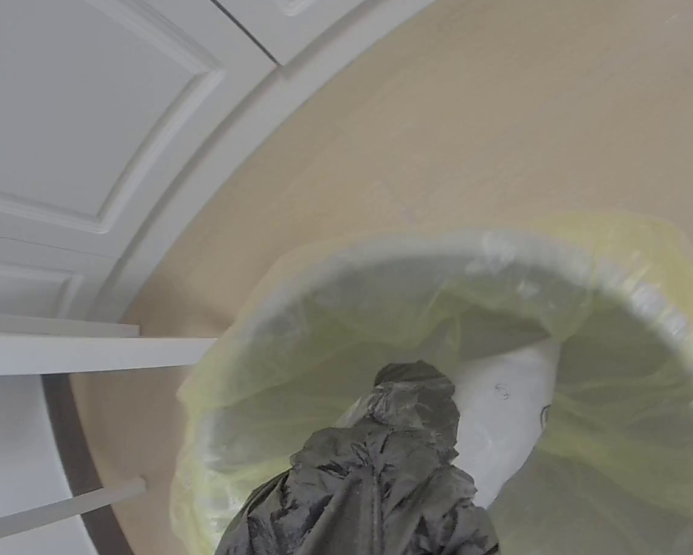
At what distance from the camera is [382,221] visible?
0.38 m

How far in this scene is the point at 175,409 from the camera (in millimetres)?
511

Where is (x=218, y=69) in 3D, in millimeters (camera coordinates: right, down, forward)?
(-162, -260, 346)

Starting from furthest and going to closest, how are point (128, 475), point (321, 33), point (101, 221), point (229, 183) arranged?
1. point (128, 475)
2. point (229, 183)
3. point (101, 221)
4. point (321, 33)

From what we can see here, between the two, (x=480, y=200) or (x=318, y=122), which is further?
(x=318, y=122)

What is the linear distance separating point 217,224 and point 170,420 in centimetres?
36.6

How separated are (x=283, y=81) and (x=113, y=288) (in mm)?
483

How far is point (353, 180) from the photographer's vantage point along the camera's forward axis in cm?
40.2

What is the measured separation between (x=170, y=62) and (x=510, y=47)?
16.29 inches

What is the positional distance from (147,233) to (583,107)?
66.0cm

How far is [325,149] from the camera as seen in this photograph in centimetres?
43.2

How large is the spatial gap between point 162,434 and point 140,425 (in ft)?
0.29

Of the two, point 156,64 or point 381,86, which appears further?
point 381,86

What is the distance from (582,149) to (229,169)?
19.65 inches

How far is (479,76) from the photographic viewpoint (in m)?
0.34

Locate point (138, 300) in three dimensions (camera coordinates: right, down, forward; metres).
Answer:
(-0.440, 0.040, 0.604)

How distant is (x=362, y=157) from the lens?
40.2 centimetres

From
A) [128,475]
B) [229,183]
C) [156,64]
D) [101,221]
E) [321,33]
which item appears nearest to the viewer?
[156,64]

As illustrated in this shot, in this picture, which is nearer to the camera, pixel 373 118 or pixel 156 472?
pixel 373 118

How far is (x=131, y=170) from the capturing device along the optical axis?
38.9cm

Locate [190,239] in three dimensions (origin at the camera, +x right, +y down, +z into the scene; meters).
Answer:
(-0.281, -0.071, 0.541)

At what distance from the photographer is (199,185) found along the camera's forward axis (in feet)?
1.61

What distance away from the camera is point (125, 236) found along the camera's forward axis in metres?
0.46
